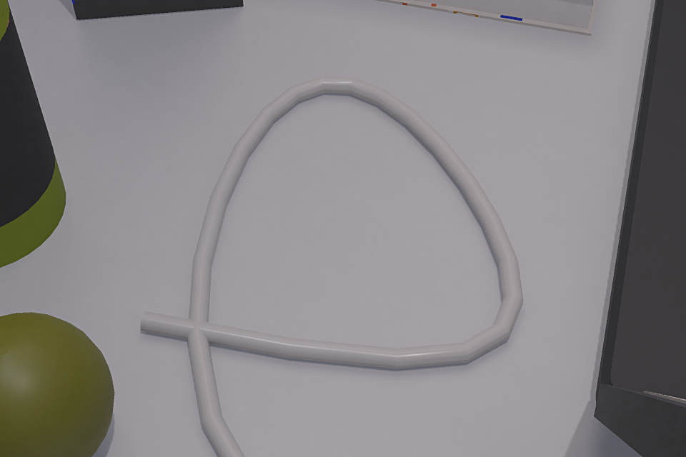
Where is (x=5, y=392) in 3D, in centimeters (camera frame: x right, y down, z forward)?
(-7.1, 3.4, 23.4)

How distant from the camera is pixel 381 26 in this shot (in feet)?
1.203

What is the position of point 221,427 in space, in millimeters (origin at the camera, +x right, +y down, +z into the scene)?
(-29, 47, 265)

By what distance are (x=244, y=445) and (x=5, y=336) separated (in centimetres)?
6.3

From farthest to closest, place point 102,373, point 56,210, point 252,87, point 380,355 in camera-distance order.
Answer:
point 252,87 > point 56,210 > point 380,355 > point 102,373

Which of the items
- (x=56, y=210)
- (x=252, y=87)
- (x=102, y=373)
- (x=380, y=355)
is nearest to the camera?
(x=102, y=373)

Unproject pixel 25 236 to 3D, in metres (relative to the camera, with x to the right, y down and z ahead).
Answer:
(-0.086, 0.002, 0.302)

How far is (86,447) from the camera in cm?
24.6

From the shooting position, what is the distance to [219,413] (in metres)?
0.268

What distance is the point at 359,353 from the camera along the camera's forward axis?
278 millimetres

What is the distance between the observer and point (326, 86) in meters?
0.343

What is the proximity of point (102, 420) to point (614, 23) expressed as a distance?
8.47 inches

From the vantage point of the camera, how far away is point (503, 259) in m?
0.297

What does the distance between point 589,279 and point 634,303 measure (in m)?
0.022

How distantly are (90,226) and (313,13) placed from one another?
4.35 inches

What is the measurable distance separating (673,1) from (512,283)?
12.3cm

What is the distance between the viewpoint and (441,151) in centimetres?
32.3

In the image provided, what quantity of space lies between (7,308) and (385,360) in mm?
102

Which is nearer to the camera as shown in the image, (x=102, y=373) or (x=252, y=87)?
(x=102, y=373)

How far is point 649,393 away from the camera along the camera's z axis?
23.8 cm

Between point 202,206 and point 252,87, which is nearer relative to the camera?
point 202,206

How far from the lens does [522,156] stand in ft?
1.074
